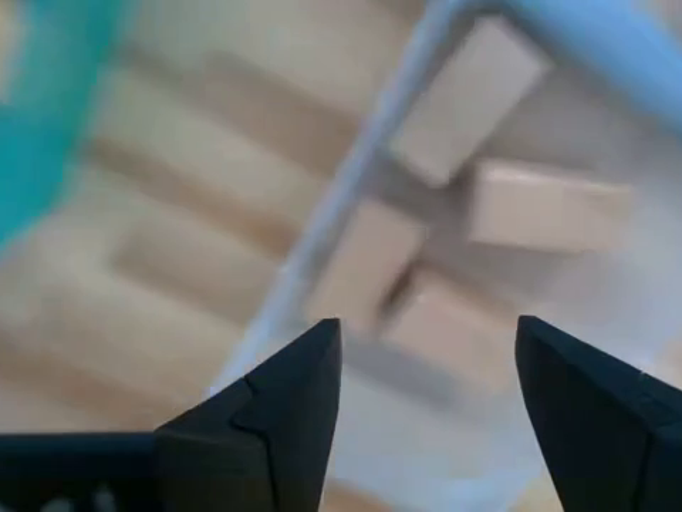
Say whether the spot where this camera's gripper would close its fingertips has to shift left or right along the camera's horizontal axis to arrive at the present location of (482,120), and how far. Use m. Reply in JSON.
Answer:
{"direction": "right", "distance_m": 0.033}

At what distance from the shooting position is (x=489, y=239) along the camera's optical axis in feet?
0.581

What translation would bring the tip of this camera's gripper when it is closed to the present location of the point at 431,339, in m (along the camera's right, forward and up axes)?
(0.022, 0.114, -0.022)

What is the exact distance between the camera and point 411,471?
268 mm

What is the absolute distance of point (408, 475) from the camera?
0.883 ft

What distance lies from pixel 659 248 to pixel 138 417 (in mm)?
282

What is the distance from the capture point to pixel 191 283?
9.00 inches

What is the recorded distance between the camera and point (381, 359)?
0.240 m

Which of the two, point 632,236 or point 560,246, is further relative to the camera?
point 632,236

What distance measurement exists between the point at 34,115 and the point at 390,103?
12.5 centimetres

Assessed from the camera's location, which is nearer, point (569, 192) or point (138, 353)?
point (569, 192)

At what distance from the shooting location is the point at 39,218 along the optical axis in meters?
0.206

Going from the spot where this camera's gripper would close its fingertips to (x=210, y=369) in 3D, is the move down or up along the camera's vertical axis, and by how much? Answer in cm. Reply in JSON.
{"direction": "down", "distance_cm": 4.0}

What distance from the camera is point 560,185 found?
6.53 inches

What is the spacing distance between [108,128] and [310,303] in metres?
0.113

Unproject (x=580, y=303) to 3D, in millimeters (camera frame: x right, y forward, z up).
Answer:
(122, 222, -24)

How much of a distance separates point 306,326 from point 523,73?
0.151 m

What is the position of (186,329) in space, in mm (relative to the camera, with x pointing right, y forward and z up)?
(-76, 238, -36)

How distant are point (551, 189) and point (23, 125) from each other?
0.181 m

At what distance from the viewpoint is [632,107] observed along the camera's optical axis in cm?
18.3

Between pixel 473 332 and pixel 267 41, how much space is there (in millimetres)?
159

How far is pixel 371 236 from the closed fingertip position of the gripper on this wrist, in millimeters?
96

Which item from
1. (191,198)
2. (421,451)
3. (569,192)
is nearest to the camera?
(569,192)

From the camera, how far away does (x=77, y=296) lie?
9.20 inches

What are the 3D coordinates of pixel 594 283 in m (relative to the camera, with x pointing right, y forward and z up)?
(0.126, 0.216, -0.014)

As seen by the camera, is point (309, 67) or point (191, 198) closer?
point (309, 67)

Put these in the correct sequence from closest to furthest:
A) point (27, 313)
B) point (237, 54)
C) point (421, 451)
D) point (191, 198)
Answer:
1. point (237, 54)
2. point (191, 198)
3. point (27, 313)
4. point (421, 451)
